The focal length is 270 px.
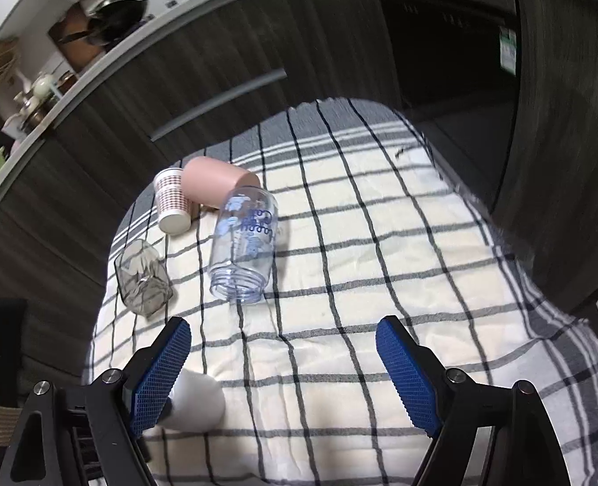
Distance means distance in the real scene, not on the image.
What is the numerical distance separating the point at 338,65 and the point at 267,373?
3.268 feet

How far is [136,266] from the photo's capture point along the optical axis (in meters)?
0.32

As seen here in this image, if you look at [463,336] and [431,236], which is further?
[431,236]

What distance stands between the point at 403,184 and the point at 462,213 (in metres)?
0.08

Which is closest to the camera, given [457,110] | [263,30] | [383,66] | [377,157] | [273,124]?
[377,157]

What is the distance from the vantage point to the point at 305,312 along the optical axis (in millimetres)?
268

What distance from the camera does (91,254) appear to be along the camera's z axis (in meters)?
0.90

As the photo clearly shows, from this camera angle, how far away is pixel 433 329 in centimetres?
21.5

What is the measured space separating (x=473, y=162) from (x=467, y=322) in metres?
0.61

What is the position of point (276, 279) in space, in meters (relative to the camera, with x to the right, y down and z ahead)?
(-0.025, 0.041, 0.304)

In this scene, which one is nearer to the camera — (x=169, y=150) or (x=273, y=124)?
(x=273, y=124)

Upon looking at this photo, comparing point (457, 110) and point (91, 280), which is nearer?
point (457, 110)

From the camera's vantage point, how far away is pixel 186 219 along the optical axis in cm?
38.6

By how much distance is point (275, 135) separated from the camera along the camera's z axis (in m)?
0.47

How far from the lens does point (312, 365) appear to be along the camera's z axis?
0.23 m

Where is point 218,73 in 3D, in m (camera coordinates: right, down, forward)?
(-0.276, -0.600, 0.798)

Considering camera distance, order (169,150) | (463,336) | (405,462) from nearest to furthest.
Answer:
(405,462) → (463,336) → (169,150)

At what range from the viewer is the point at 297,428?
0.20 metres

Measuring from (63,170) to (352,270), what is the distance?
1230mm

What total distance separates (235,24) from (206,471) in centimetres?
106.3

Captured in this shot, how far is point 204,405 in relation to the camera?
0.20 meters

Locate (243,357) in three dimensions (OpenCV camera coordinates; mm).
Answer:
(-55, 116, 257)

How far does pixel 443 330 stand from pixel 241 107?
98.3cm
